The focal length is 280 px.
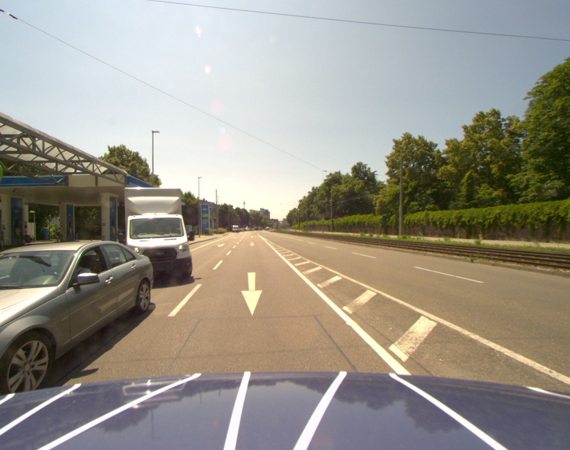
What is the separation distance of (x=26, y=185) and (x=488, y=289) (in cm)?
2670

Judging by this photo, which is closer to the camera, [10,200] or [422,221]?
[10,200]

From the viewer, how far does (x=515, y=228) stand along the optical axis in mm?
25545

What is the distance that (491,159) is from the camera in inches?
1449

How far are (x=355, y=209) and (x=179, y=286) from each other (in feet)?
219

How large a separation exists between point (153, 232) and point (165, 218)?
90 cm

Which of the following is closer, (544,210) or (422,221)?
(544,210)

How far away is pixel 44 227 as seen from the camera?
3921 cm

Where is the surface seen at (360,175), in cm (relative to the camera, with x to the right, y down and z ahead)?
(1874, -1280, 7674)

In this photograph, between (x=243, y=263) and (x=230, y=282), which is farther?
(x=243, y=263)

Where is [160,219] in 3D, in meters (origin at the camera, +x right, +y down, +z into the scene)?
(-4.27, -0.18, 9.15)

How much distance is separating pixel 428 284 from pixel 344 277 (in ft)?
7.48

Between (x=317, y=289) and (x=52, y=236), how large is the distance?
51.8 meters

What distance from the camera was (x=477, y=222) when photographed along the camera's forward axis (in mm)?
28845

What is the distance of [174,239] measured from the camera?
8.75 m

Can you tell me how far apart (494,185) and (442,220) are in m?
11.6

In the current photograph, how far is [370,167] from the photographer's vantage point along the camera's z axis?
76.6m

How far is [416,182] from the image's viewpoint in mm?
42200

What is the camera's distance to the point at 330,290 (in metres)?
7.47

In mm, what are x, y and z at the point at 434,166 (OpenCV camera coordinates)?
(21305, -8478, 44893)

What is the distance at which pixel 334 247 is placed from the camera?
76.1 feet

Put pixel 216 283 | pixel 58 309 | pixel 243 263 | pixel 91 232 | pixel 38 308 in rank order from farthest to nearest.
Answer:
pixel 91 232
pixel 243 263
pixel 216 283
pixel 58 309
pixel 38 308

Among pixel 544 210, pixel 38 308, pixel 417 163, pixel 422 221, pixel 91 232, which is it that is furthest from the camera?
pixel 91 232
